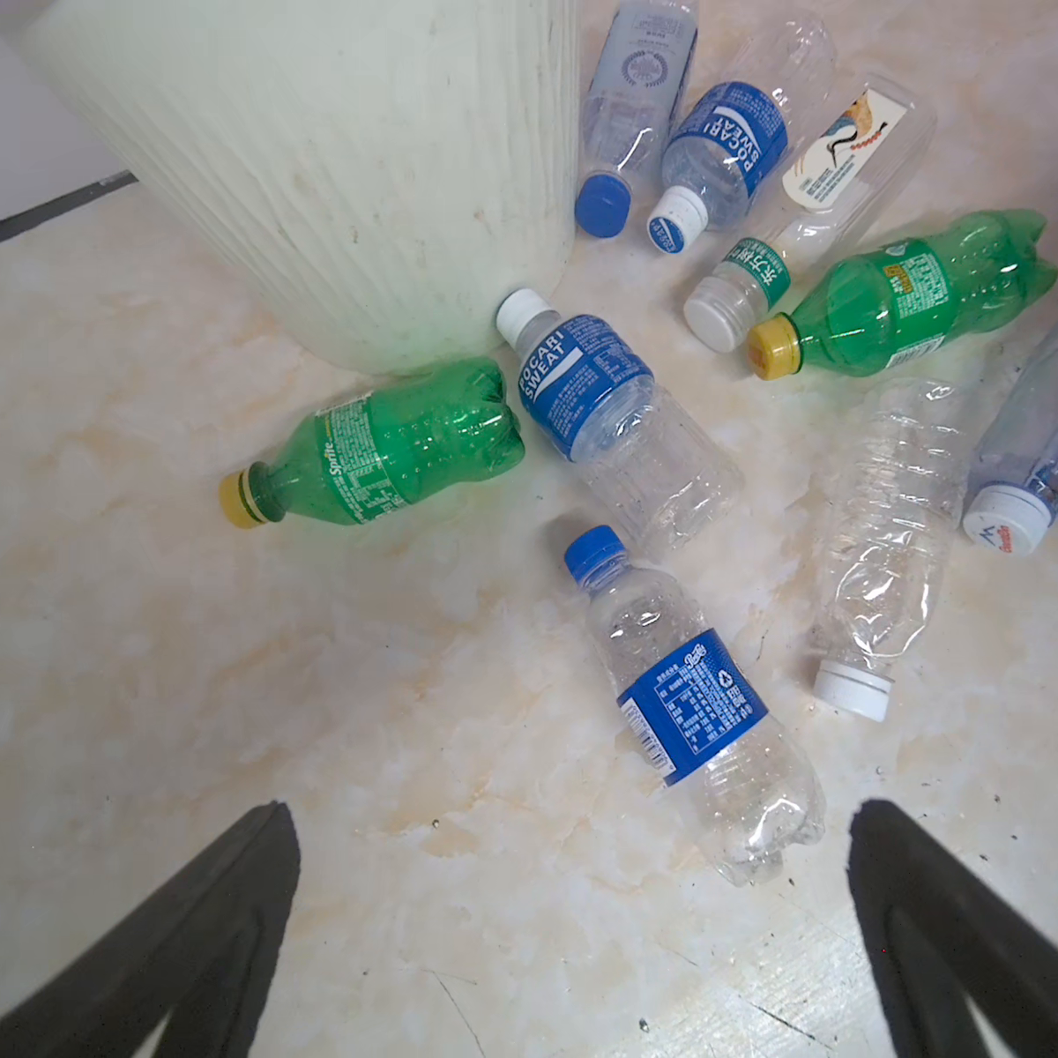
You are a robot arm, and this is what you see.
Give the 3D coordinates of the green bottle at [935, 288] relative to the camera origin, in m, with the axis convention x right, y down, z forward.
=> [0.189, -0.103, 0.303]
